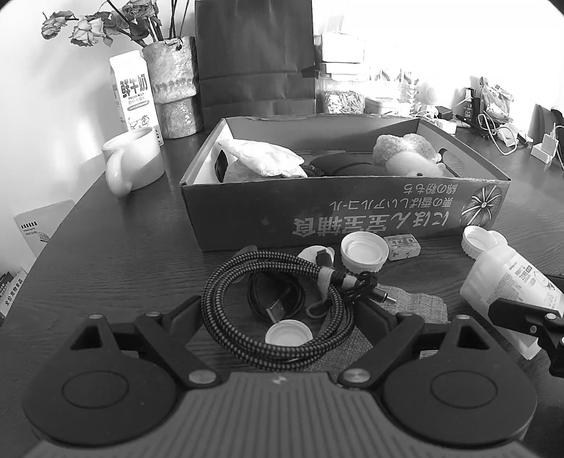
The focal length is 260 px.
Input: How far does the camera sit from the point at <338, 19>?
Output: 42.2 centimetres
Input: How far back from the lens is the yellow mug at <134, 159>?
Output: 33.0 centimetres
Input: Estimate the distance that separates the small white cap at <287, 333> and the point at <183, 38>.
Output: 58.6 centimetres
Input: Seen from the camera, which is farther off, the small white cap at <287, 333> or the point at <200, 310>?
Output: The small white cap at <287, 333>
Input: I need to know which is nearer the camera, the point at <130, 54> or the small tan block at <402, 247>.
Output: The small tan block at <402, 247>
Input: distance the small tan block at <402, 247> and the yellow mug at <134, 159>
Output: 36.2 centimetres
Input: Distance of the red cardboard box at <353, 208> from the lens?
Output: 21.0 centimetres
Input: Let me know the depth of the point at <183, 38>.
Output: 41.7 centimetres
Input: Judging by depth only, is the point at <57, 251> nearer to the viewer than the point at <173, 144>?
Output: Yes
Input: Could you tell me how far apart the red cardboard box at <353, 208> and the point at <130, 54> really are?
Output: 55.1 centimetres
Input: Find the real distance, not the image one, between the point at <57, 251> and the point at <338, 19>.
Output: 67.1 centimetres
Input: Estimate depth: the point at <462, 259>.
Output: 21.4 centimetres
